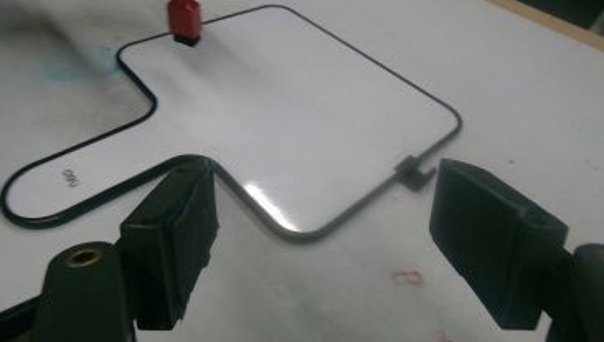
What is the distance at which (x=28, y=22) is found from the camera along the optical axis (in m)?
0.270

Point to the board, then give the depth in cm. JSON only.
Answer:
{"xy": [294, 99], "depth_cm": 23.7}

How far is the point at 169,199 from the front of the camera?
0.078 m

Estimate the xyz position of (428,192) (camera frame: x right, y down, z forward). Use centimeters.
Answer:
(7.1, 1.2, 20.2)

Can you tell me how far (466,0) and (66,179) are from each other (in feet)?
1.370

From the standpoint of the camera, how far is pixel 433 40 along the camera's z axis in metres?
0.326

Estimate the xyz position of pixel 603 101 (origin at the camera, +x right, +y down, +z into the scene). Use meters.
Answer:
(0.242, -0.056, 0.291)

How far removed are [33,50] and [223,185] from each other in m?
0.183

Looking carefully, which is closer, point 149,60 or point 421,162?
point 421,162

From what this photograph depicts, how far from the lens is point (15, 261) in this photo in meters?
0.148

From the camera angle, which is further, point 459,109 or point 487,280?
point 459,109

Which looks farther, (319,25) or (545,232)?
(319,25)

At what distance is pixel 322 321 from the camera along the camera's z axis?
0.485 ft

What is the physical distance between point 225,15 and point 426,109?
182 mm

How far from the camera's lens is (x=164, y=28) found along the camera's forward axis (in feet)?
0.934

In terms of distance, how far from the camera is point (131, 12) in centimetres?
29.5

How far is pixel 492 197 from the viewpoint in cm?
8.0

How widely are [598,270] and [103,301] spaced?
0.272 ft
